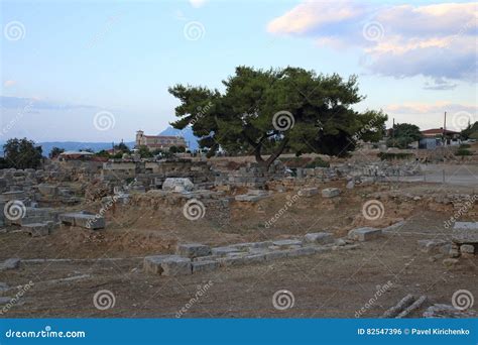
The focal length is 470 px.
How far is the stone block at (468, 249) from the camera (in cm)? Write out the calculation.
Edge pixels: (459, 248), (475, 249)
Physical size ≈ 31.0 cm
Size in pixels = √((475 - 459)² + (249 - 248)²) = 16 px
Depth = focal length × physical size / size in pixels = 470 × 31.0 / 16 = 910.6 cm
